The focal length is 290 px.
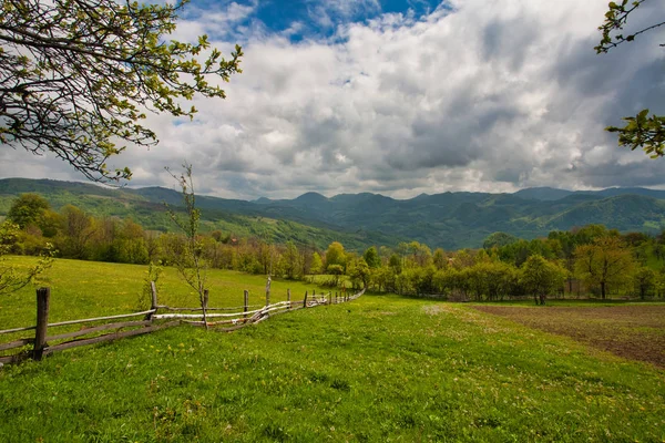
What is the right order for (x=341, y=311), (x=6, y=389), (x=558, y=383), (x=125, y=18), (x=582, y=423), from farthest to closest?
(x=341, y=311) → (x=558, y=383) → (x=582, y=423) → (x=6, y=389) → (x=125, y=18)

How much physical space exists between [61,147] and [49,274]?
166 feet

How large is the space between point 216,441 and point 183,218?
41.7 feet

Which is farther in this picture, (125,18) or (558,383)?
(558,383)

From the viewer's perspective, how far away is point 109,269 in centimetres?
6222

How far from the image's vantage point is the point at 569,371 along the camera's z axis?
1520cm

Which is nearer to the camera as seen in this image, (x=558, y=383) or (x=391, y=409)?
(x=391, y=409)

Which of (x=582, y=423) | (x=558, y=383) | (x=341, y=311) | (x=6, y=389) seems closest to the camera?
(x=6, y=389)

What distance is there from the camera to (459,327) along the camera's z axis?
26188 millimetres

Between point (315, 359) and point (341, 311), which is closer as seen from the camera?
point (315, 359)

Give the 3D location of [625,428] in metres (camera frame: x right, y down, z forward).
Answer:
(9.30, 6.56, 9.23)

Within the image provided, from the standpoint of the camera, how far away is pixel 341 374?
39.2 feet

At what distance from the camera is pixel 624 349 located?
822 inches

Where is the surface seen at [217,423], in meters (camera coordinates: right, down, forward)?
(-2.93, 5.17, 7.44)

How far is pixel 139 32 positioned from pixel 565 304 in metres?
97.1

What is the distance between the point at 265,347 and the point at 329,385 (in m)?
5.99

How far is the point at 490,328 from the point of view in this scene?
2666cm

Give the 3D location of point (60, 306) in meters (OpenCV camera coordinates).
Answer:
(-22.79, 7.10, 24.39)

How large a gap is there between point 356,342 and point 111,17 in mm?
18590

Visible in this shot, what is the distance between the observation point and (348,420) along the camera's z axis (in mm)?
8547

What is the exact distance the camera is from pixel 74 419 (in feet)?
22.6

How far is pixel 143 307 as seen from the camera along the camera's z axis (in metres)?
22.5

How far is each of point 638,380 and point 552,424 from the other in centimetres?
984
